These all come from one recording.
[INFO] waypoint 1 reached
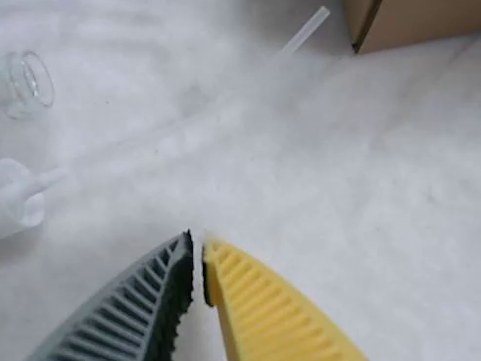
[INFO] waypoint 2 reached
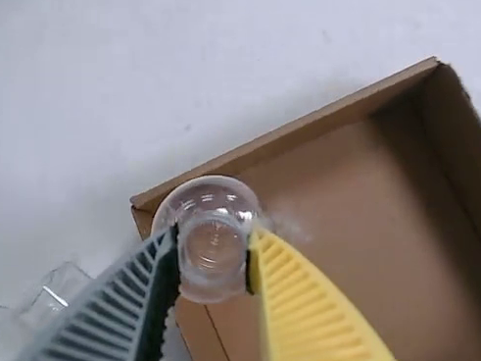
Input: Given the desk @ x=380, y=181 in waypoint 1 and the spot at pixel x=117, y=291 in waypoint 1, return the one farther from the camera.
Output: That would be the desk @ x=380, y=181 in waypoint 1.
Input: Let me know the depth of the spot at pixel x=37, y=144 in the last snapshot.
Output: Estimated at 26.0 centimetres.
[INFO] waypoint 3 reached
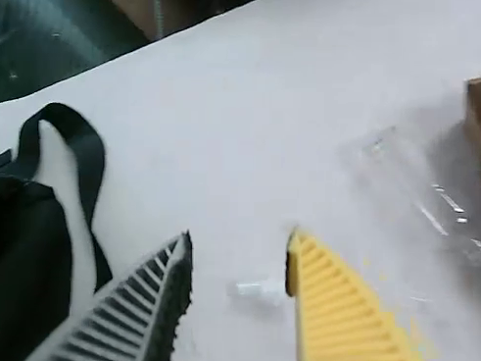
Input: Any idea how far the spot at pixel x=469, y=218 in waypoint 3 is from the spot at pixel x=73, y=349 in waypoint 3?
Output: About 32.0 centimetres.
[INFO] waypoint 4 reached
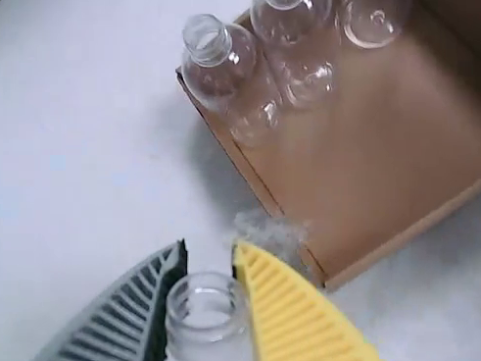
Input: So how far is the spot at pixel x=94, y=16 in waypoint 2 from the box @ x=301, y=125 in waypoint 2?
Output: Straight line: 15.3 centimetres.
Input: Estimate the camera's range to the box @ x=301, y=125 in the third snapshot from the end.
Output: 20.4 centimetres, roughly.
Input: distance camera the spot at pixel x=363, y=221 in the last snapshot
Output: It's roughly 27.4 centimetres from the lens.
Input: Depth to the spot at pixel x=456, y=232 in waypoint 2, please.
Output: I'd estimate 24.2 centimetres.
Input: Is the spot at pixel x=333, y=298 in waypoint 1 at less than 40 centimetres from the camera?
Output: Yes.
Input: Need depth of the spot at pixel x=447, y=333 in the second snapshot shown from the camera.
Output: I'd say 23.7 centimetres.
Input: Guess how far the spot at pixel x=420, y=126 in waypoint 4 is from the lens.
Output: It's roughly 27.8 centimetres from the lens.
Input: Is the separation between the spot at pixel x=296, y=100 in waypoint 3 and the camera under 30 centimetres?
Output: No.
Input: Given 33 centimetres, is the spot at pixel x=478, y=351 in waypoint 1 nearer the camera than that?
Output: Yes.
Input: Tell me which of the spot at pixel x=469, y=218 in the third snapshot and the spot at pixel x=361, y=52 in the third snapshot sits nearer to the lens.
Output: The spot at pixel x=469, y=218 in the third snapshot is nearer the lens.
